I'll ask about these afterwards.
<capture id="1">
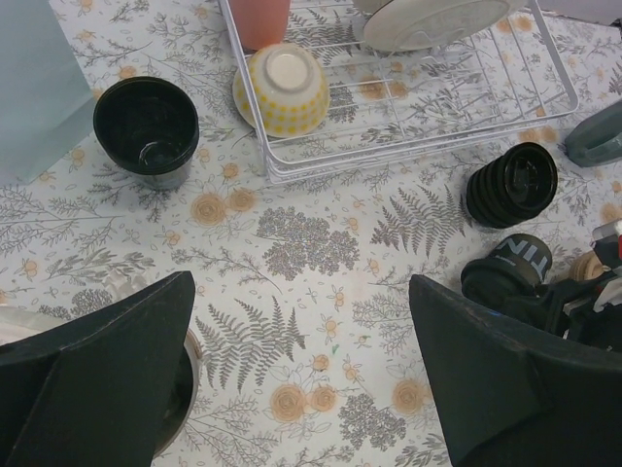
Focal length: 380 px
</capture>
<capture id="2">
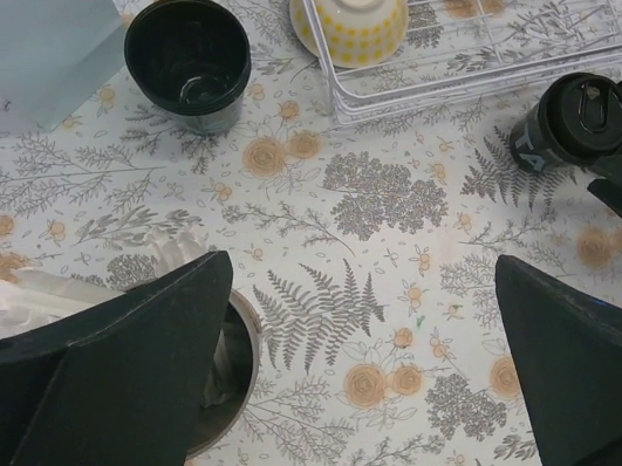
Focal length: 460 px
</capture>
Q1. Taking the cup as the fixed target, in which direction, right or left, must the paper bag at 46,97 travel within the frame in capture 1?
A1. right

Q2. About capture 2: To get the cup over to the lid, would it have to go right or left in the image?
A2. right

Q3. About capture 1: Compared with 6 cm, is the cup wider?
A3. yes

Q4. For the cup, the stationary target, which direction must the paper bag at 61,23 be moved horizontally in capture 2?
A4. right

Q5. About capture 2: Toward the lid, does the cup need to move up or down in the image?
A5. down

